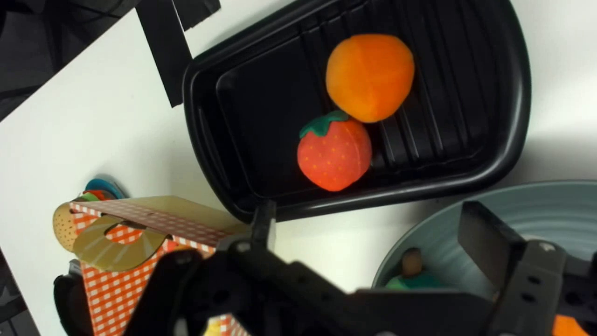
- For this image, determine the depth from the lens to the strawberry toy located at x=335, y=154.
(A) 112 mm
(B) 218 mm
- B
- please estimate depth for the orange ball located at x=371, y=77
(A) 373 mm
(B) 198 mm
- B
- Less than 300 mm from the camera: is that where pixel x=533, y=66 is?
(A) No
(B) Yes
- B
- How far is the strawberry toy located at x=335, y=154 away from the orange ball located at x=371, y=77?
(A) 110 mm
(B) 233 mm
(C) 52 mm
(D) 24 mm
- C
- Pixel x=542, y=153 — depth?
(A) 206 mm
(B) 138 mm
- A
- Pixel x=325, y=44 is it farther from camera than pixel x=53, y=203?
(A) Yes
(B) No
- B
